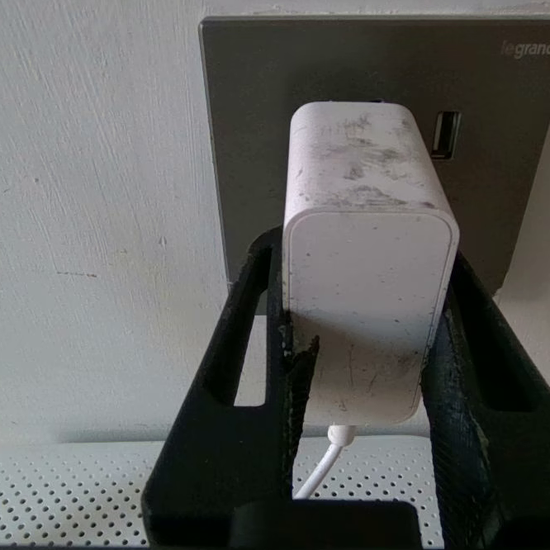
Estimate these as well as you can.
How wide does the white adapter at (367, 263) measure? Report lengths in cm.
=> 3.0
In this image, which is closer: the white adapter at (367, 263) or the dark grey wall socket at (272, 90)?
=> white adapter
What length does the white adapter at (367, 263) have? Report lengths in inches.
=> 2.8
